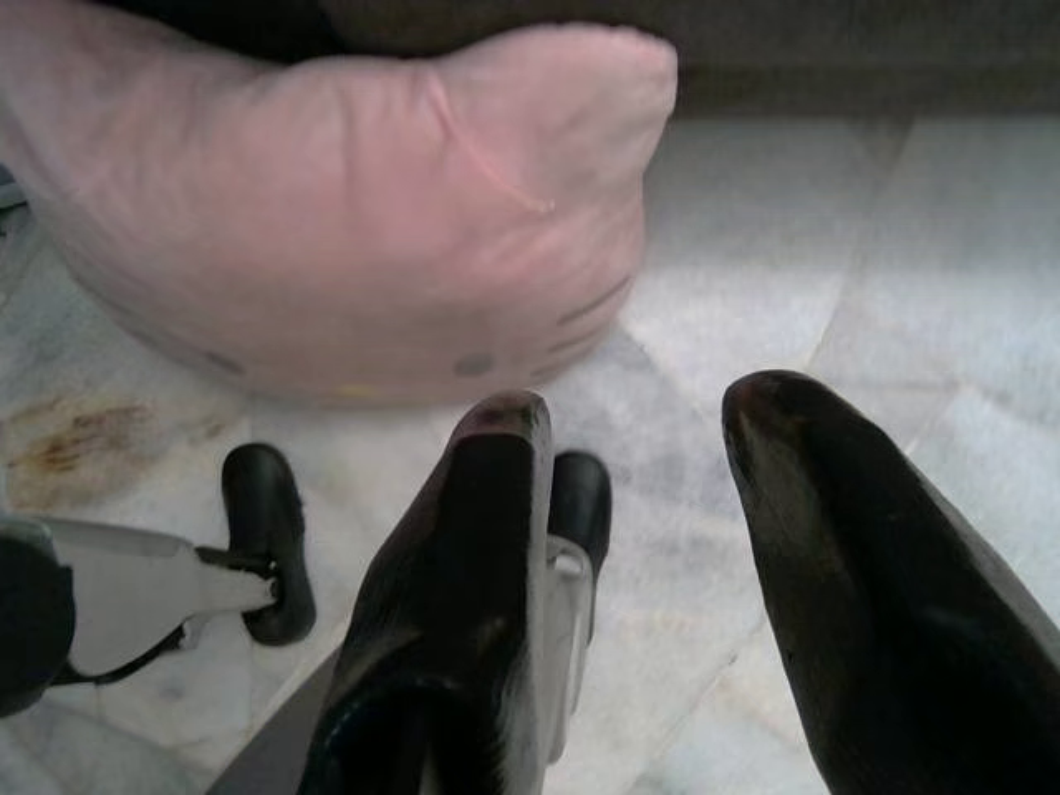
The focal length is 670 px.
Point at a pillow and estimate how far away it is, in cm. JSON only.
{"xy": [348, 217], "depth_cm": 37.5}
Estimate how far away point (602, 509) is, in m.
0.62
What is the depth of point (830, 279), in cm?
63.7
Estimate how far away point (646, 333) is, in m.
0.64
